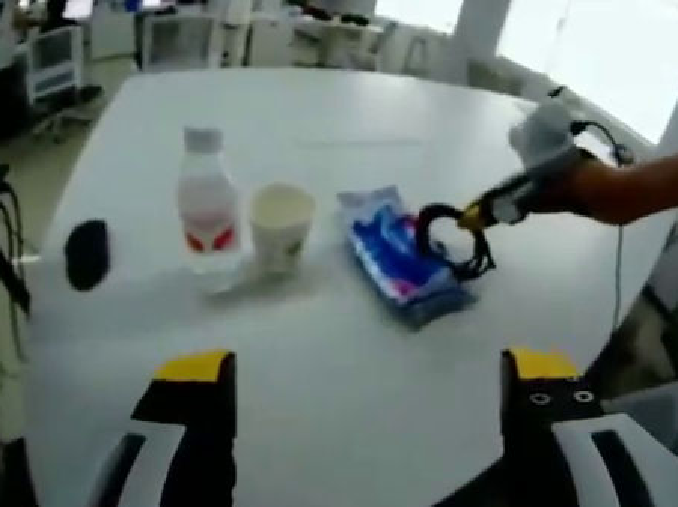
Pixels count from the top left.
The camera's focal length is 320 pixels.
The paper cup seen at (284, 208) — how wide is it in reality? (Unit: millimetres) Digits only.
56
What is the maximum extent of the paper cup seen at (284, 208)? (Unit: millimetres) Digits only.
95
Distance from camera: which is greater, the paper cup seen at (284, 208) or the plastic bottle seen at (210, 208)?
paper cup
